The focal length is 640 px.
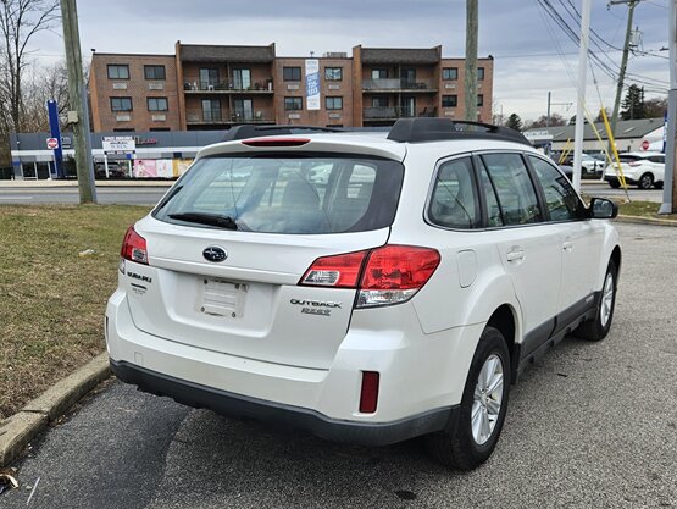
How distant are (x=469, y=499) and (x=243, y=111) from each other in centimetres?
6879

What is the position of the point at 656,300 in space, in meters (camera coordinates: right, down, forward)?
(3.63, 0.54, 7.49)

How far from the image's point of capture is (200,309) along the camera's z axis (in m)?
3.11

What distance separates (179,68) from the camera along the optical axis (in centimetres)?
6644

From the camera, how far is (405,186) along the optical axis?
3052 mm

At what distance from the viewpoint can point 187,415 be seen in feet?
13.4

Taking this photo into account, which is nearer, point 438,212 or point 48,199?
point 438,212

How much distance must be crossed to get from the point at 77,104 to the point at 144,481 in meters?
12.8

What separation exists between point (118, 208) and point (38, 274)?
810 cm

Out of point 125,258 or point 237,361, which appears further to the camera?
point 125,258

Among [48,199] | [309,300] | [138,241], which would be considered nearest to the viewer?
[309,300]

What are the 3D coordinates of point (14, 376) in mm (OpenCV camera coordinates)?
(-2171, 814, 4173)

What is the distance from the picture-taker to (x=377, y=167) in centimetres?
312

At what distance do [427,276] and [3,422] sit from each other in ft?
8.62

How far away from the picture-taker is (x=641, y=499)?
10.2ft

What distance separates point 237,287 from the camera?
9.86ft

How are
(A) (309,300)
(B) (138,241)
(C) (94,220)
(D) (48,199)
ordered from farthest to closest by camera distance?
1. (D) (48,199)
2. (C) (94,220)
3. (B) (138,241)
4. (A) (309,300)

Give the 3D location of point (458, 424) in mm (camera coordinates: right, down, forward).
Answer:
(588, 837, 3147)

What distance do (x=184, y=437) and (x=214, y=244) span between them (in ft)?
4.50

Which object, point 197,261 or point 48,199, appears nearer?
point 197,261

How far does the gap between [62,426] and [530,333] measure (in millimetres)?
2952

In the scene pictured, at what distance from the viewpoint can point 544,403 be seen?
14.4 feet

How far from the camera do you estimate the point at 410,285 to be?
2798 millimetres
